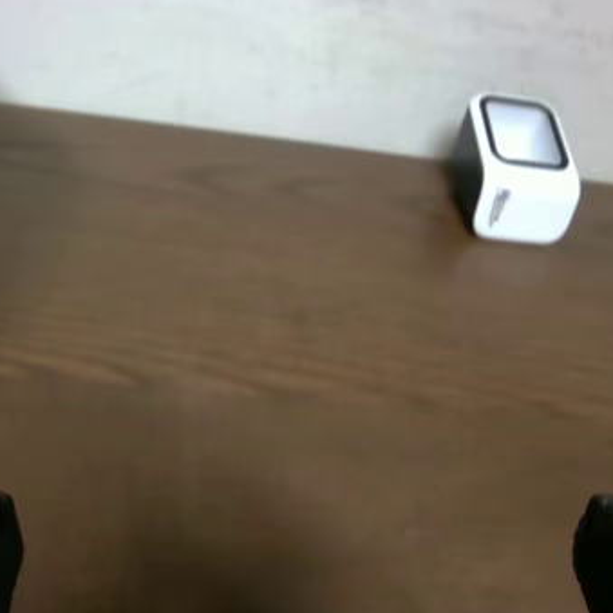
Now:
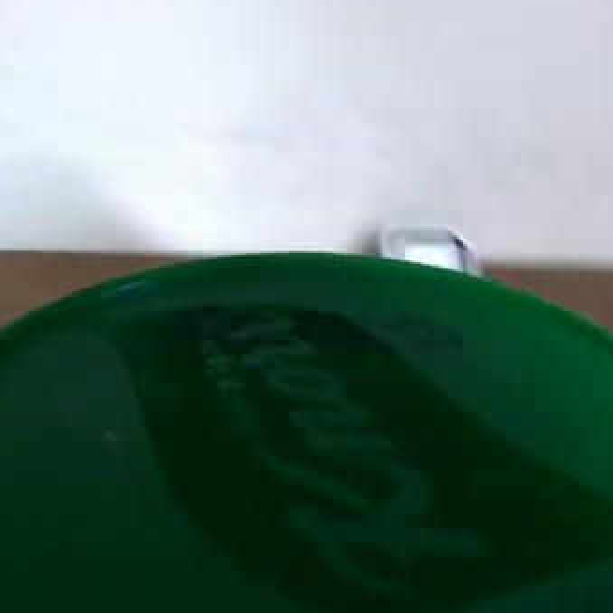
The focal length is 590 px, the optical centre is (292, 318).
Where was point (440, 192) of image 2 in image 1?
[526, 72]
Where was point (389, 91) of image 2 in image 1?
out of view
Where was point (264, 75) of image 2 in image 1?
out of view
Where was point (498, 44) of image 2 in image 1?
out of view
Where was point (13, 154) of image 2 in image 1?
out of view
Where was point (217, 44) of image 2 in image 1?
out of view
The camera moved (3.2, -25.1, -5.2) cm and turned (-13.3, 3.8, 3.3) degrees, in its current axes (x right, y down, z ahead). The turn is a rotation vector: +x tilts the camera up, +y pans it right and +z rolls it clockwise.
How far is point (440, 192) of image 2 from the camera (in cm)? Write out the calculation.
Same point in image 1: (526, 72)
Lens distortion: small
With the camera's turn undone = (526, 72) rotated by (13.3, -3.8, -3.3) degrees = (491, -115)
Disparity in y = -115 - 192 = -307 px
Pixels from centre = -115 - 318 = -433 px
Depth = (focal length · move down - pixels from centre · move ahead) / disparity = (590 · (-25.1) - (-433) · (-5.2)) / (-307) = (-14809 - 2251.6) / (-307) = -17060.6 / (-307) = 55.6 cm
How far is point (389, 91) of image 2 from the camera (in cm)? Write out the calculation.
Same point in image 1: out of view, so can't triangulate
Depth ≈ 46.1 cm
